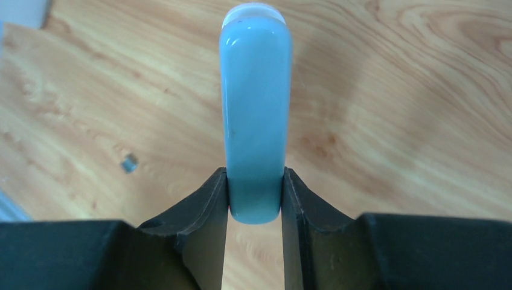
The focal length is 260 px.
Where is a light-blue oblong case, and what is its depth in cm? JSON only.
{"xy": [255, 41], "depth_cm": 9.4}
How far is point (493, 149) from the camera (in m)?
0.156
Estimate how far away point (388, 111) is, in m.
0.174
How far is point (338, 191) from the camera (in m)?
0.193
